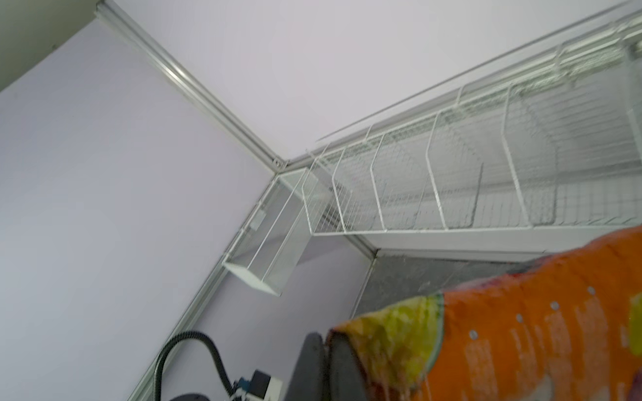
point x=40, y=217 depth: 25.7 inches
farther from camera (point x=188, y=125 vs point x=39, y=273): Point x=188, y=125
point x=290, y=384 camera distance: 3.0 inches
